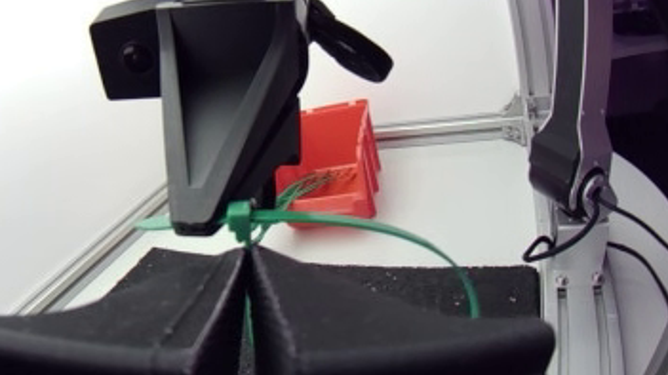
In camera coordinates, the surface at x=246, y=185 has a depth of 4.9 inches.
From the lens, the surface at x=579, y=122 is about 12.6 inches away.
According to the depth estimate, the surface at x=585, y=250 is 14.9 inches from the camera.
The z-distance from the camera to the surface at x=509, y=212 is 22.8 inches.
